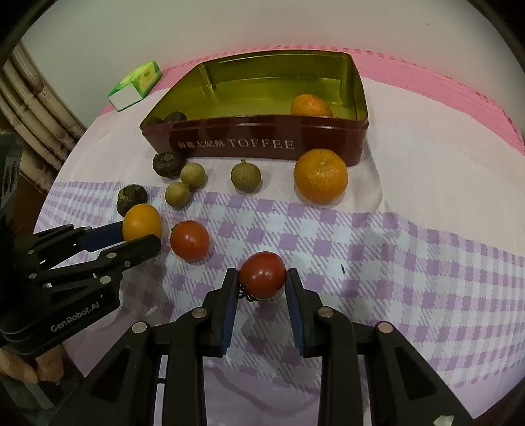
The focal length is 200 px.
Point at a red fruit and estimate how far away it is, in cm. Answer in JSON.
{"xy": [263, 272], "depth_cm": 10.8}
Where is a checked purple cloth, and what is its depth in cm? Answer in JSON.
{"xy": [422, 286], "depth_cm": 11.0}
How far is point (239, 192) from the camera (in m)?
0.174
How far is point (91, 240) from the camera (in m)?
0.125
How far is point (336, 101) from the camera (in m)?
0.205
